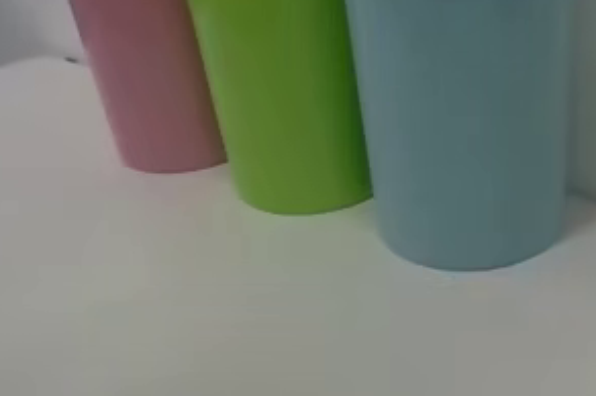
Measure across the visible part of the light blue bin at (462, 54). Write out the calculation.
Actual size ≈ 14.1 cm
Edge pixels: (360, 89), (566, 89)
Size in the image = 566 - 360 = 206 px
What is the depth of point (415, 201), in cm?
57.3
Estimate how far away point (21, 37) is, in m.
1.12
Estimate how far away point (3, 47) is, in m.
1.16
